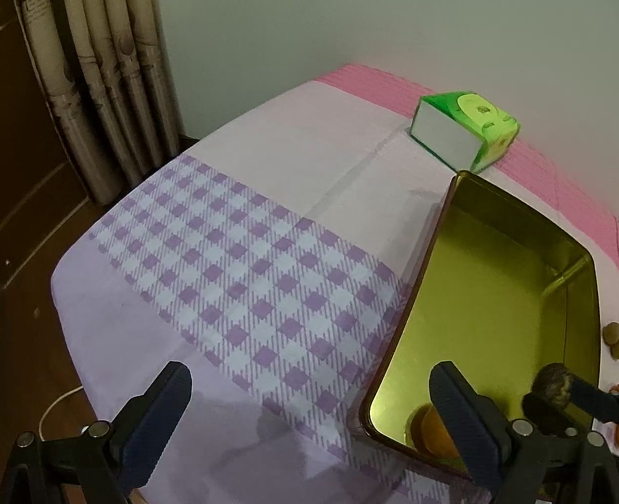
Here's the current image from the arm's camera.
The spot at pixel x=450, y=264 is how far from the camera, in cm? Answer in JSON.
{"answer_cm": 23.9}

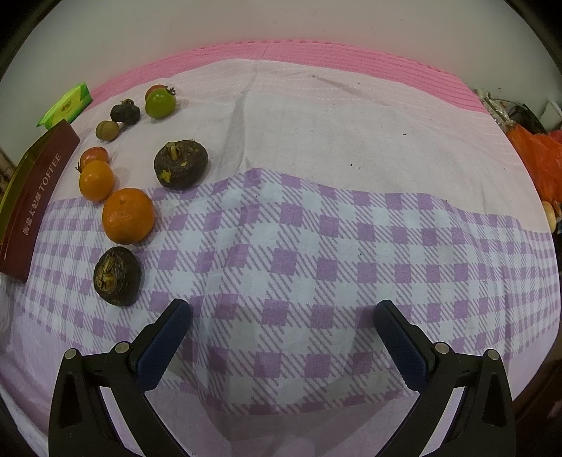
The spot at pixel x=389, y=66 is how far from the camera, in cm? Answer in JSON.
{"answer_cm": 26.0}

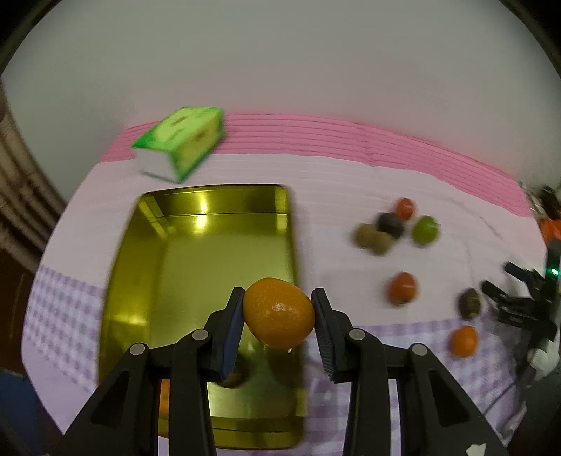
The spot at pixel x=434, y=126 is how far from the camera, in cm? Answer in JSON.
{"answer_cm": 34.8}

